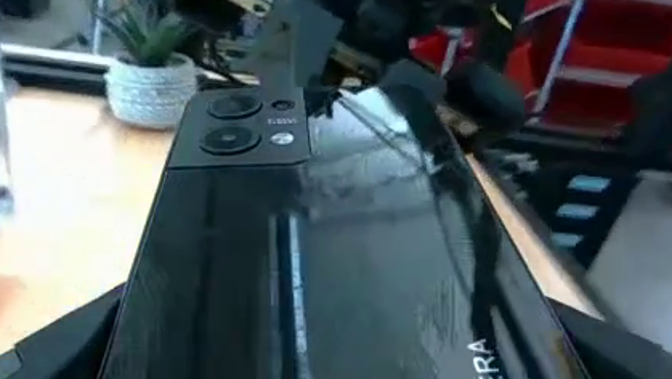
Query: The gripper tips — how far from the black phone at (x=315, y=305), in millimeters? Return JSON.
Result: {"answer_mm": 14}
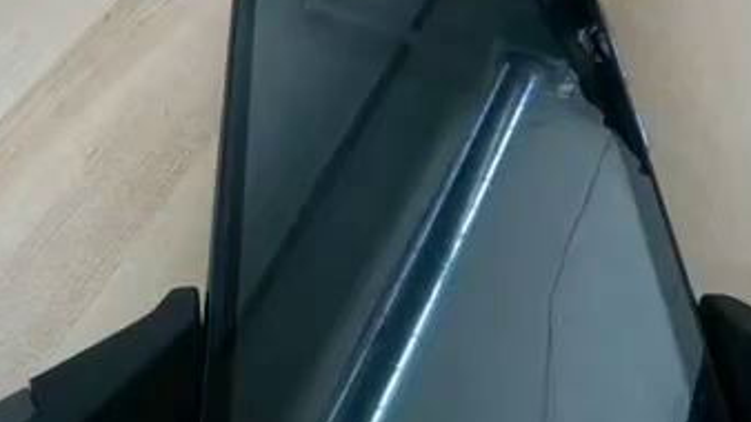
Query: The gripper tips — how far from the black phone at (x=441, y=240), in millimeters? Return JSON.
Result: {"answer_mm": 19}
